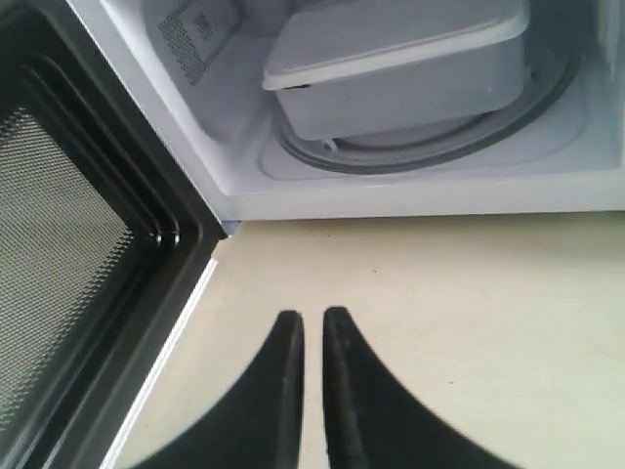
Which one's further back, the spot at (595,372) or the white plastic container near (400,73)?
Between the spot at (595,372) and the white plastic container near (400,73), the object deeper in the scene is the white plastic container near (400,73).
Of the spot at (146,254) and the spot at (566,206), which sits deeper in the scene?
Of the spot at (146,254) and the spot at (566,206), the camera is farther from the spot at (146,254).
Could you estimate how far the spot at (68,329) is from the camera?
The scene depth at the spot at (68,329) is 0.304 m.
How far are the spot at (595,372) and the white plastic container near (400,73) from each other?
Between the spot at (595,372) and the white plastic container near (400,73), the distance is 0.210 m.
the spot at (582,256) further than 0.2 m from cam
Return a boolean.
true
